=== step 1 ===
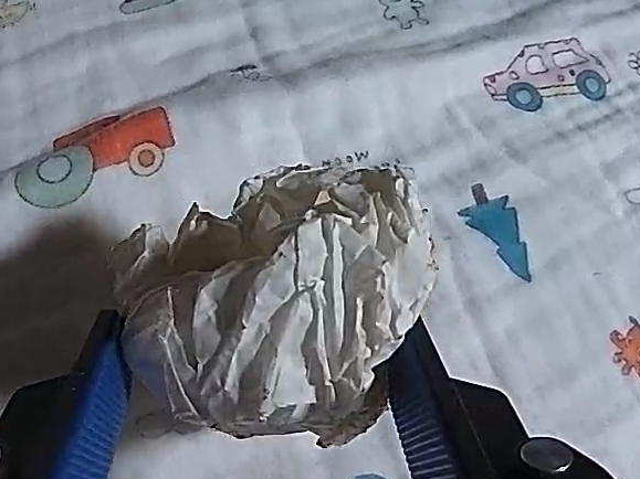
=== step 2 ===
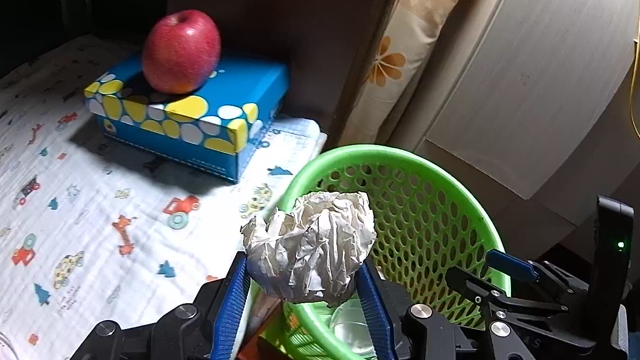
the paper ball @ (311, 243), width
51 mm
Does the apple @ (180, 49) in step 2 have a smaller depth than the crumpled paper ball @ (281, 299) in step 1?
nope
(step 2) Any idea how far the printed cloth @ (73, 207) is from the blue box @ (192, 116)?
185 mm
